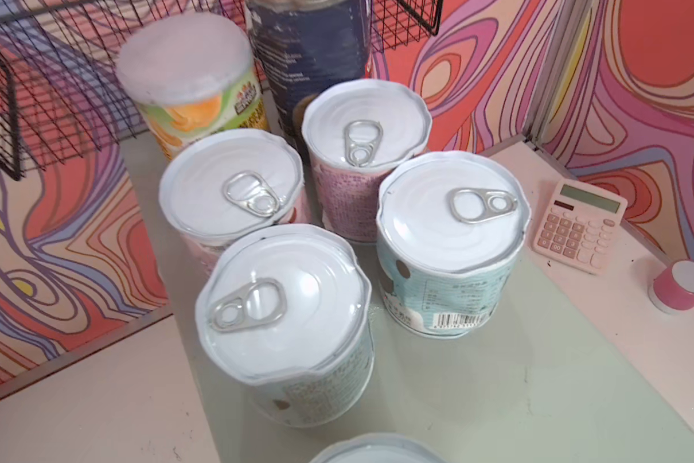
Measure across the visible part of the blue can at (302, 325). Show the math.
Physical size ~ 7.2 cm
Edges: (197, 332), (368, 321)
Size in the image = sqrt((368 - 197)**2 + (332 - 321)**2) = 171 px
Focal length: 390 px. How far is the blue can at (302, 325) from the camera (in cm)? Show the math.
Depth = focal length * physical size / size in the image = 390 * 7.2 / 171 = 16.4 cm
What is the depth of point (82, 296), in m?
0.580
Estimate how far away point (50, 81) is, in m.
0.390
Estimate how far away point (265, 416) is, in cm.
20.3
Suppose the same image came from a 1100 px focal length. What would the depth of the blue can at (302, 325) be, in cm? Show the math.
Depth = focal length * physical size / size in the image = 1100 * 7.2 / 171 = 46.3 cm
